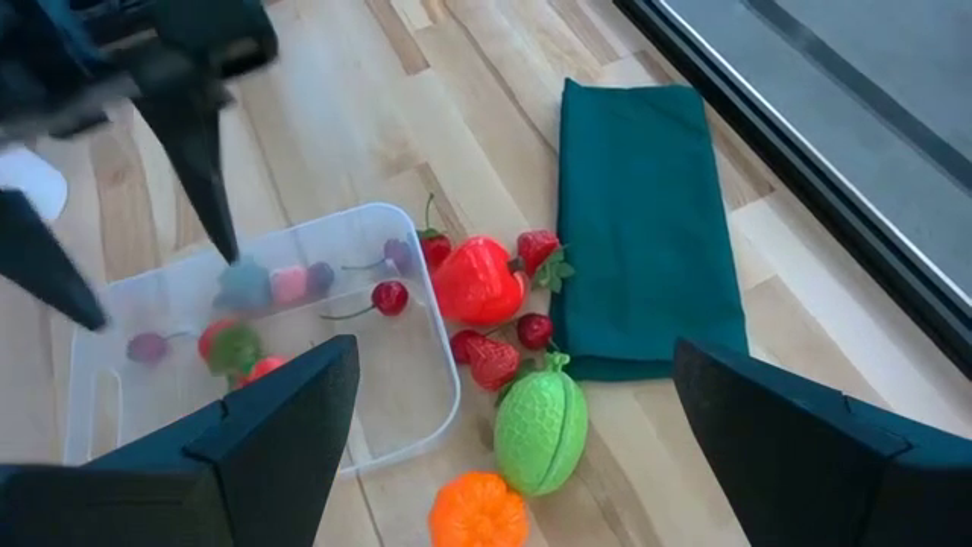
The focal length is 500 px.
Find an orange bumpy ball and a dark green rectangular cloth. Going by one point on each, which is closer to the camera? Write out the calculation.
Orange bumpy ball: at (477, 517), depth ≈ 25.4 cm
Dark green rectangular cloth: at (649, 295), depth ≈ 32.8 cm
Comparison: 25.4 < 32.8
Answer: orange bumpy ball
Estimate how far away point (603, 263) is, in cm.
33.8
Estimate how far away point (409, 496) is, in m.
0.293
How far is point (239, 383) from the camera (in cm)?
29.1
